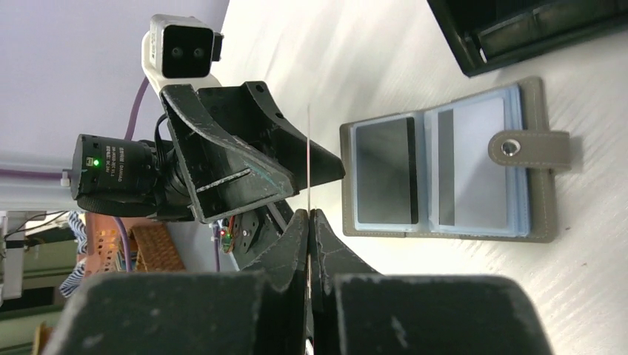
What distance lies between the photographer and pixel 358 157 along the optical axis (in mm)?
283

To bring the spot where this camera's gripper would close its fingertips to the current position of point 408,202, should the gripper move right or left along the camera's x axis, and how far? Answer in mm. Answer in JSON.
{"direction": "right", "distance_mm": 77}

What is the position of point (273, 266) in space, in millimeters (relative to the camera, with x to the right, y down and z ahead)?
(-10, 23, 82)

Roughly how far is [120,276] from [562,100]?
0.781 ft

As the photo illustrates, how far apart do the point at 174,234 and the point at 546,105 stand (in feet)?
2.539

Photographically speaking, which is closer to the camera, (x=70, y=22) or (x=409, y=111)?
(x=409, y=111)

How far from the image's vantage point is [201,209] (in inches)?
8.54

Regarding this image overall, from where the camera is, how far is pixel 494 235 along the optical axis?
0.204m

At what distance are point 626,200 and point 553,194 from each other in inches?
1.22

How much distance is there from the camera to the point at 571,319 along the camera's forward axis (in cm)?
18.1

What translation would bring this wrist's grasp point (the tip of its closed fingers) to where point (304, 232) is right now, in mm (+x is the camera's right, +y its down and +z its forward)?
(-1, 2, -39)

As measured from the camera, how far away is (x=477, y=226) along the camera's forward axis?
8.38 inches

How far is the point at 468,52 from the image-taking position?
0.637ft

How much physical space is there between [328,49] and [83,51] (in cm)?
48.2

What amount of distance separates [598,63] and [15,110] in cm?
80.1

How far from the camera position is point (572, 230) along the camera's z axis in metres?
0.183

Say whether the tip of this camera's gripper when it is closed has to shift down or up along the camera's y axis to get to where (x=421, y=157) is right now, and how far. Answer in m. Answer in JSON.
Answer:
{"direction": "up", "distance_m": 0.033}

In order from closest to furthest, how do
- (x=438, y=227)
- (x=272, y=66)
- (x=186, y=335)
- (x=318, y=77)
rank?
1. (x=186, y=335)
2. (x=438, y=227)
3. (x=318, y=77)
4. (x=272, y=66)

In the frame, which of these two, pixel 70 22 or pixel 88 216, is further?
pixel 88 216

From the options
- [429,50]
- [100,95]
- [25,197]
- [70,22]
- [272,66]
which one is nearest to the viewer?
[429,50]

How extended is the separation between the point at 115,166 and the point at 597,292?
337 mm

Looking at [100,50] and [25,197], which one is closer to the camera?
[25,197]

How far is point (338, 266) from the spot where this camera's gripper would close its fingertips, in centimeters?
6.8

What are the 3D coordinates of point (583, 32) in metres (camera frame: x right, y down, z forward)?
(0.135, -0.073, 0.158)

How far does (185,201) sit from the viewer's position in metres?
0.313

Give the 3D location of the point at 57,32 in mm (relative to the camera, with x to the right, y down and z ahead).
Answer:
(-432, -247, 538)

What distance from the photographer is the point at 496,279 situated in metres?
0.034
